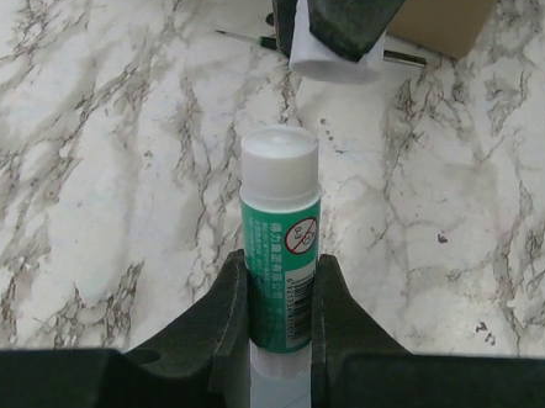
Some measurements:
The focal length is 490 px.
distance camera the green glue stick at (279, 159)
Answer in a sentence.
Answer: The green glue stick at (279, 159) sits 10.3 centimeters from the camera.
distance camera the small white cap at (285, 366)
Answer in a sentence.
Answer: The small white cap at (285, 366) sits 13.4 centimeters from the camera.
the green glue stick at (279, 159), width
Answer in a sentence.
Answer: The breadth of the green glue stick at (279, 159) is about 1.8 centimeters.
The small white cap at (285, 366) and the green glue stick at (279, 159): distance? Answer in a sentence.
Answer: The green glue stick at (279, 159) lies at a distance from the small white cap at (285, 366) of about 6.3 centimeters.
